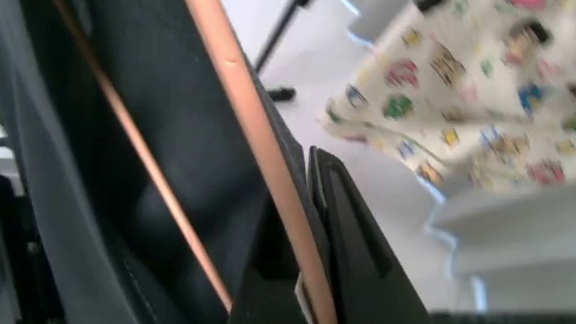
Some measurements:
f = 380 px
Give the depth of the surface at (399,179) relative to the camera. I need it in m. 1.35m
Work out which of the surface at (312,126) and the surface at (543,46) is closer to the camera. The surface at (543,46)
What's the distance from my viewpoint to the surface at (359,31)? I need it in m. 1.50m
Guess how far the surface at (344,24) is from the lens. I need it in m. 1.51m
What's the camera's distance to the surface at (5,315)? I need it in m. 0.29m
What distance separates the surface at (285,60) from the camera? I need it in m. 1.35m
